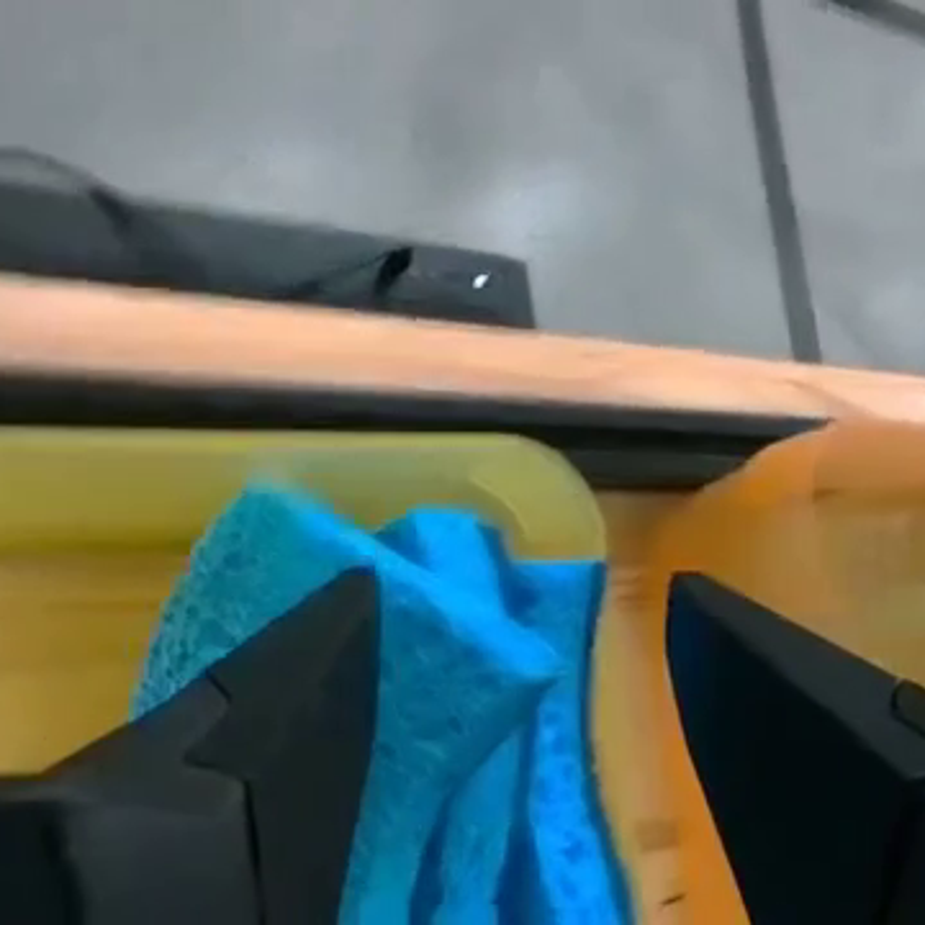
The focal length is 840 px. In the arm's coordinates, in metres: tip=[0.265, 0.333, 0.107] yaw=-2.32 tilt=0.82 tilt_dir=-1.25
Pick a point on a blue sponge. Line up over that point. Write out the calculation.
Blue sponge: at (409, 679)
Going straight down, the gripper lands at: (531, 615)
Gap right in the picture: about -0.014 m
Gap up in the picture: about -0.007 m
Picture right, in the arm's axes = (cos(yaw), sin(yaw)) = (cos(-2.32), sin(-2.32)) = (-0.681, -0.732)
Picture up, in the arm's axes = (-sin(yaw), cos(yaw)) = (0.732, -0.681)
Move = gap right * picture right + gap up * picture up = -0.014 * (-0.681, -0.732) + (-0.007) * (0.732, -0.681) = (0.004, 0.015) m
New position = tip + move = (0.265, 0.333) + (0.004, 0.015) = (0.269, 0.348) m
Distance to move = sqrt(0.004^2 + 0.015^2) = 0.016 m
Lined up before moving (within 0.02 m)? 0.016 < 0.02, so yes
